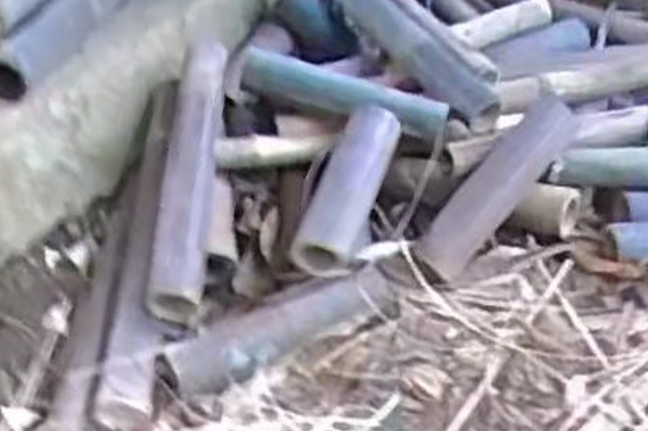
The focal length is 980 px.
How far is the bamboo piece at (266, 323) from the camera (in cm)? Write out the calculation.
Endpoints: (170, 380), (384, 275)
Physical size ≈ 33.3 cm
Size in the image = √((384 − 170)² + (380 − 275)²) = 238 px
Distance from the camera = focal length × physical size ÷ size in the image = 980 × 33.3 ÷ 238 = 137.1 cm
